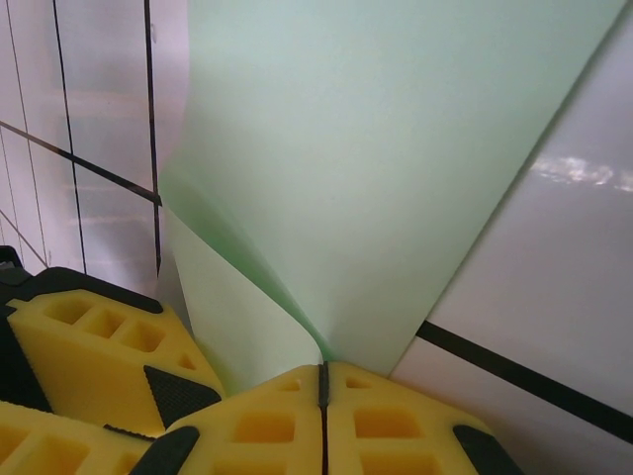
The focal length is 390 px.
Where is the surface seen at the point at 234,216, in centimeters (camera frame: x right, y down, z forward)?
(-2.3, -0.7, 11.3)

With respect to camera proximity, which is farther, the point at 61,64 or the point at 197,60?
the point at 61,64

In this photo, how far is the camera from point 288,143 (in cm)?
9.2

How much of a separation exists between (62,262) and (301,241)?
0.798ft

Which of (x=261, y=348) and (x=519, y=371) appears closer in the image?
(x=519, y=371)

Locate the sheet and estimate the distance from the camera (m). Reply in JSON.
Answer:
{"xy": [375, 148], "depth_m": 0.076}

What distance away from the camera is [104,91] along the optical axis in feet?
0.536

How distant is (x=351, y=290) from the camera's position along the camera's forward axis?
0.285ft

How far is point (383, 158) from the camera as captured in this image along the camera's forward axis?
75 mm

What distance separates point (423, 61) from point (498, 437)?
67 millimetres

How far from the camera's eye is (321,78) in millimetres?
81

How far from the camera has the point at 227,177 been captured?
112 mm

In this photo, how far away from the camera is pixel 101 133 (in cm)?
17.4

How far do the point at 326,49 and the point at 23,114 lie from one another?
0.288 m

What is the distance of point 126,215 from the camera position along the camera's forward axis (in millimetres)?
171

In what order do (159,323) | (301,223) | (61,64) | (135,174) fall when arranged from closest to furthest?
(301,223)
(159,323)
(135,174)
(61,64)

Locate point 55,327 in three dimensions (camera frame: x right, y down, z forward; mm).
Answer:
(-72, 24, 107)

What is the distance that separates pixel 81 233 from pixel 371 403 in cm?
21.5
